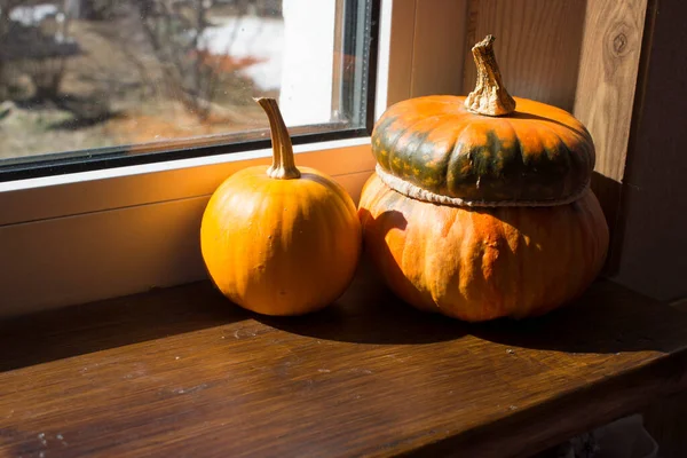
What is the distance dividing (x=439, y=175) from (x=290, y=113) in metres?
0.33

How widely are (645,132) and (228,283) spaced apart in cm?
60

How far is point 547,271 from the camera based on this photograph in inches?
36.7

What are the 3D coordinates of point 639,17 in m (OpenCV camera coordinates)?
(0.38, -0.27, 1.02)

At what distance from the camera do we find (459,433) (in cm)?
77

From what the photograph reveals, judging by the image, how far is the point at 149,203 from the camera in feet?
3.37

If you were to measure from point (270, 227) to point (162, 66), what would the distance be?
28 centimetres

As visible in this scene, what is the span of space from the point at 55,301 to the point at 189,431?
35cm

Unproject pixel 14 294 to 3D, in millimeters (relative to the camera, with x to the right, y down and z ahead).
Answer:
(-405, 81, 981)

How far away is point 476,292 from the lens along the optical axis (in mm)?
927

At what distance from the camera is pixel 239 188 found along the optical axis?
3.14 feet

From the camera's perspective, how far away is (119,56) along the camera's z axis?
995 mm

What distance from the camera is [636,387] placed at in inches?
36.0

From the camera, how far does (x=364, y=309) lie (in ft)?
3.40

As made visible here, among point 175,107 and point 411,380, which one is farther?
point 175,107

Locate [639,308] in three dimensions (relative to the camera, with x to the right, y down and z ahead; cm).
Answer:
(39, 11, 106)

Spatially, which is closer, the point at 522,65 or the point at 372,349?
the point at 372,349

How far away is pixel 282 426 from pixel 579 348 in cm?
38

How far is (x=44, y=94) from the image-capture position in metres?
0.96

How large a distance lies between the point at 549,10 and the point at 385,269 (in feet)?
1.44

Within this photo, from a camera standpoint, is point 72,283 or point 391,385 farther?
point 72,283
